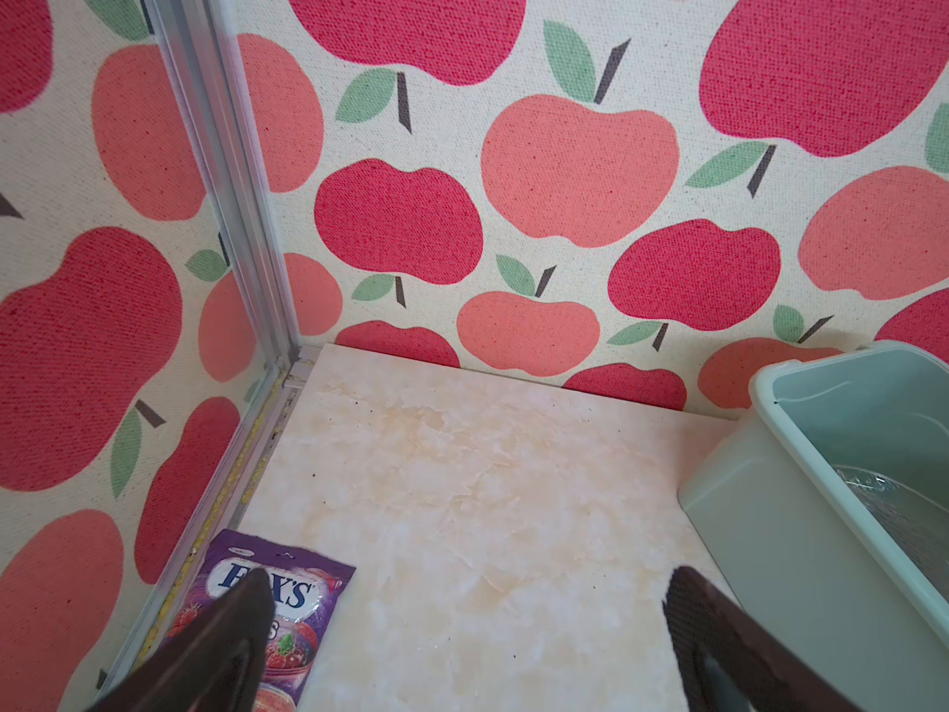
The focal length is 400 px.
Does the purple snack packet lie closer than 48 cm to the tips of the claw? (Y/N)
Y
